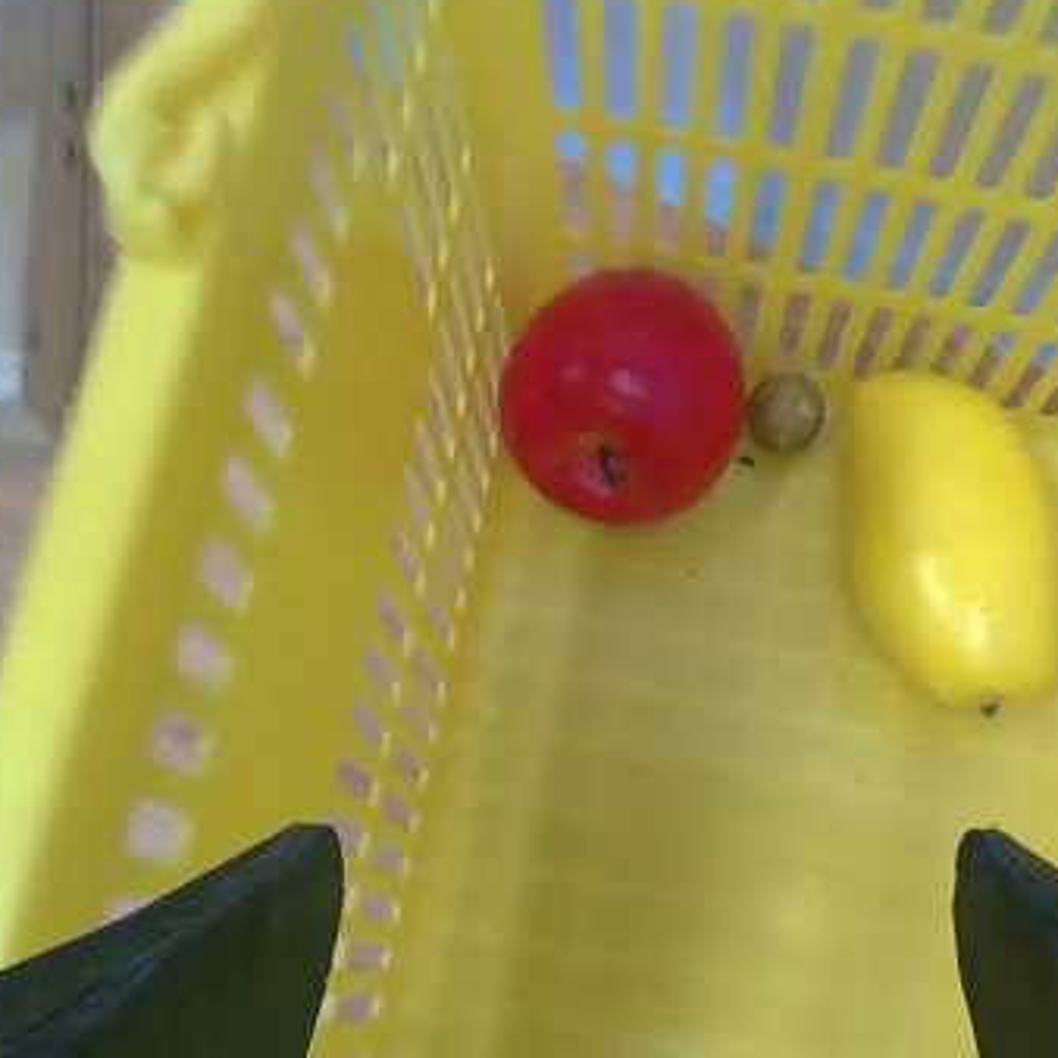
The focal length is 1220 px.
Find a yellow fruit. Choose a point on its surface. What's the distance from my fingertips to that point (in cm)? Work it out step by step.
Where the fingertips would meet: pixel (642, 860), depth ~ 14.9 cm
Yellow fruit: pixel (956, 539), depth ~ 37.8 cm
Forward = object depth - fingertip depth = 37.8 - 14.9 = 22.9 cm
Right of the fingertips ~ 8.7 cm
Down from the fingertips ~ -6.9 cm
Straight-line distance = sqrt(forward**2 + right**2 + down**2) = sqrt(22.9**2 + 8.7**2 + (-6.9)**2) = 25.5 cm
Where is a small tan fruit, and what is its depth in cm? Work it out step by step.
Position in the image: (784, 414)
Edge pixels: (785, 374), (785, 455)
Size in the image = 455 - 374 = 81 px
True size ~ 2.8 cm
Distance from the camera = focal length * true size / size in the image = 1220 * 2.8 / 81 = 42.2 cm
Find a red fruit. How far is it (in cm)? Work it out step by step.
Position in the image: (624, 395)
Edge pixels: (621, 270), (621, 524)
Size in the image = 524 - 270 = 254 px
True size ~ 7.8 cm
Distance from the camera = focal length * true size / size in the image = 1220 * 7.8 / 254 = 37.5 cm
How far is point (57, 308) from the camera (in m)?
0.39
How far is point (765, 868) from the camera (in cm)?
40.0
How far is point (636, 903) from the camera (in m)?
0.39
